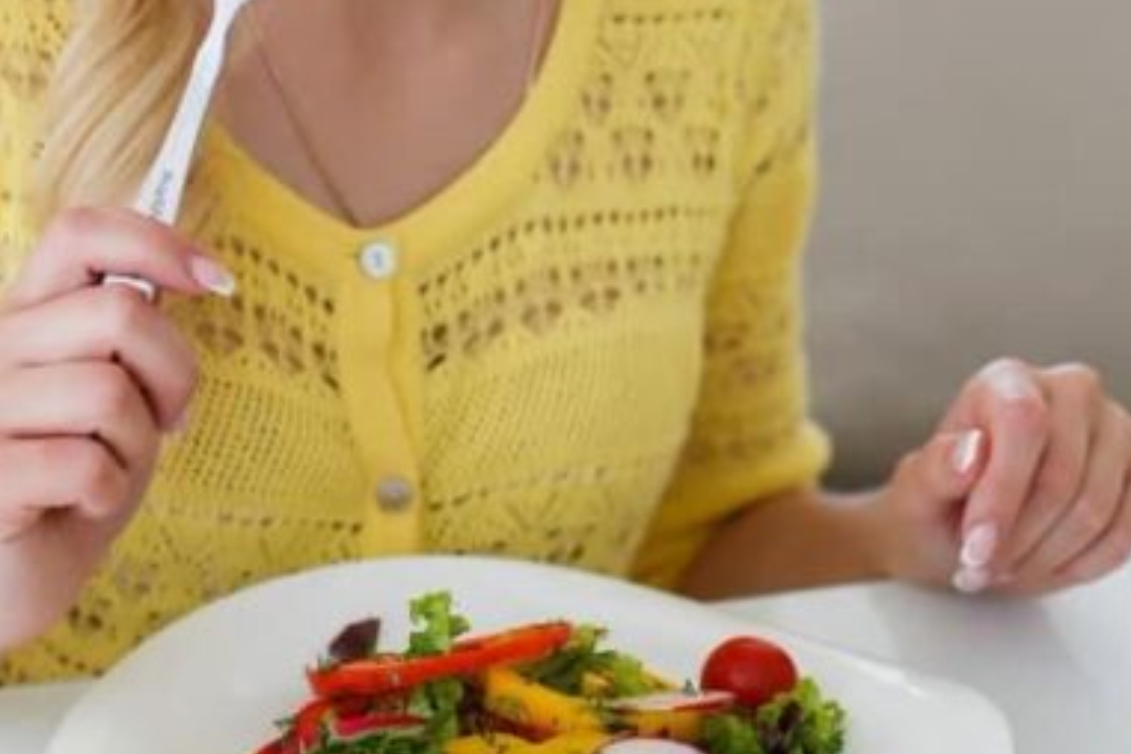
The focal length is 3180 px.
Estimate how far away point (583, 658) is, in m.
1.091
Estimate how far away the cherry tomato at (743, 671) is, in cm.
110.2
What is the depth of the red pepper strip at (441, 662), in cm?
105.6
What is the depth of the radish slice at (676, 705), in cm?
106.0
